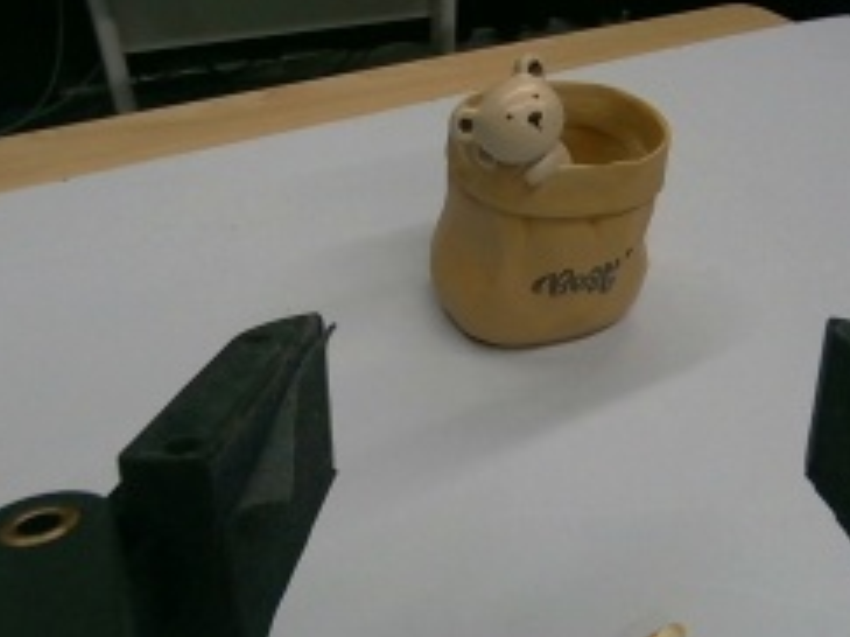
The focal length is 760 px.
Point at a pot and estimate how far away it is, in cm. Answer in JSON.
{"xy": [550, 218], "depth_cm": 25.4}
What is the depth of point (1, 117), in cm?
172.4
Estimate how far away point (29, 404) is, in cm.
25.3
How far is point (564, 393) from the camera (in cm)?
27.7
